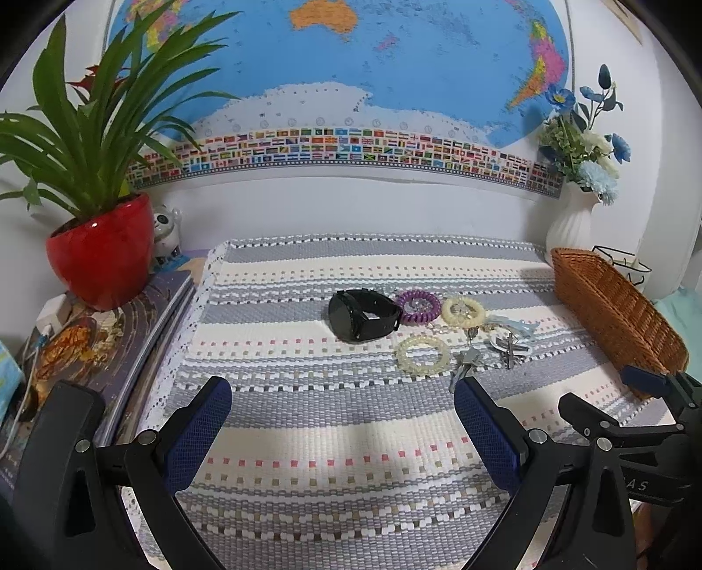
After trading the spots of the black watch at (x=363, y=315) and the panda figurine at (x=168, y=228), which way would the black watch at (x=363, y=315) have moved in the picture, left or right?

left

Would moving the gripper rightward in the image take it from the black watch at (x=363, y=315) toward the panda figurine at (x=168, y=228)?

no

